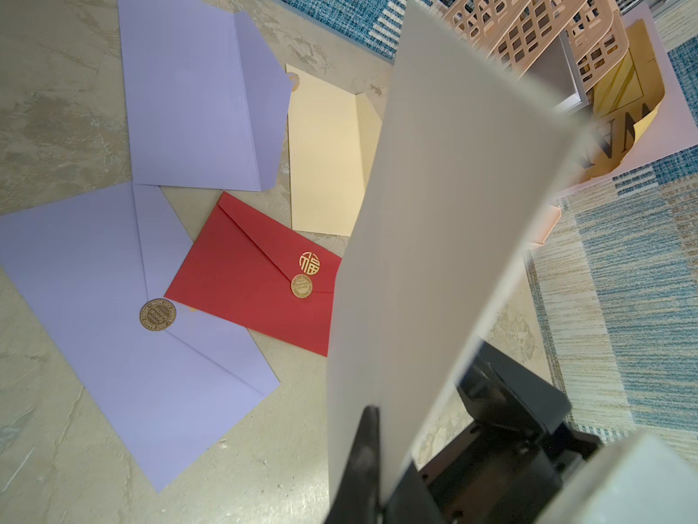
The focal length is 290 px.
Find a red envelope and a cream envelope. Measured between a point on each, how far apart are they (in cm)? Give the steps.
Red envelope: pixel (247, 257), depth ≈ 29.9 cm
Cream envelope: pixel (334, 118), depth ≈ 41.5 cm
Gap across the image ≈ 19.5 cm
Depth gap = 41.5 - 29.9 = 11.6 cm
Distance = sqrt(gap across the image^2 + depth gap^2) = sqrt(19.5^2 + 11.6^2) = 22.7 cm
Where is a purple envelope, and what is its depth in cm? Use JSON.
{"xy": [206, 82], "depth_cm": 31.6}
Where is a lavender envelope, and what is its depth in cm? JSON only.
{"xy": [90, 253], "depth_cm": 22.8}
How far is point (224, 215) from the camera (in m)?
0.295
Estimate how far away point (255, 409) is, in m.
0.272
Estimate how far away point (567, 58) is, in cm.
41.0
